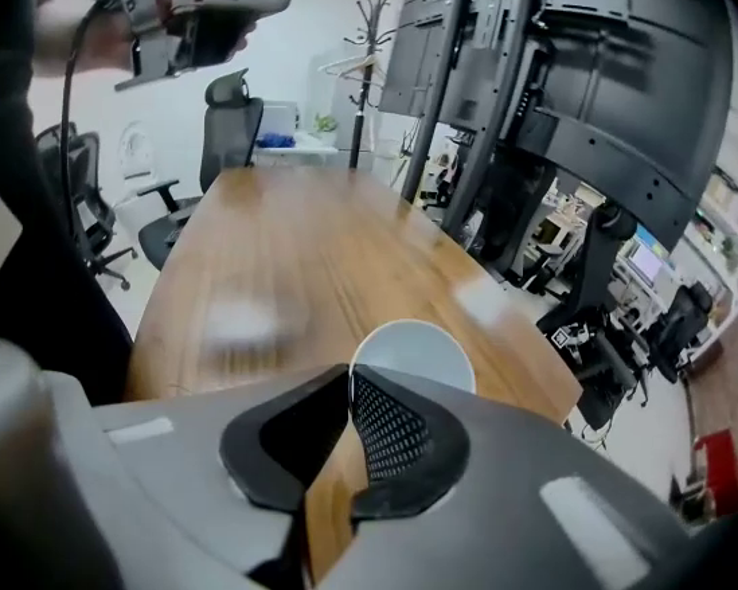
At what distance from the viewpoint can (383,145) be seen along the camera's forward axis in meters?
1.621

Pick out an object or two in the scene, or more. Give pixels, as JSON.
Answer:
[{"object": "tall black screen stand", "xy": [571, 83]}, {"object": "white cup", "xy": [417, 344]}, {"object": "coat rack", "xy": [370, 30]}]

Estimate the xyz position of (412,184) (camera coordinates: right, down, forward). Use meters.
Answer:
(0.134, -0.329, 0.548)

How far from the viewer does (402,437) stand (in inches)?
2.96

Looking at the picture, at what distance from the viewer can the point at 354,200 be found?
485 millimetres

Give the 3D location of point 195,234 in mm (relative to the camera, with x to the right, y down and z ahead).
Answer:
(-311, -101, 279)

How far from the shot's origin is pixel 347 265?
30.3 centimetres

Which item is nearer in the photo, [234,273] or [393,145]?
[234,273]

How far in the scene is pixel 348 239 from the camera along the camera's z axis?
1.154ft

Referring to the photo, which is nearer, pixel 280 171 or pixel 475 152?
pixel 475 152

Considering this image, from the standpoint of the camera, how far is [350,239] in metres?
0.352

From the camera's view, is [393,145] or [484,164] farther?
[393,145]

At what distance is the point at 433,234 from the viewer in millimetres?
433

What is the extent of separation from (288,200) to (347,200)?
14.9 cm

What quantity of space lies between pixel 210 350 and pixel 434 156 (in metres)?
1.972

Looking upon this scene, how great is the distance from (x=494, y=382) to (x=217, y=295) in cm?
35.1

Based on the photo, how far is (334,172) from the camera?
0.644 m

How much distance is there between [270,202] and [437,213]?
2445mm
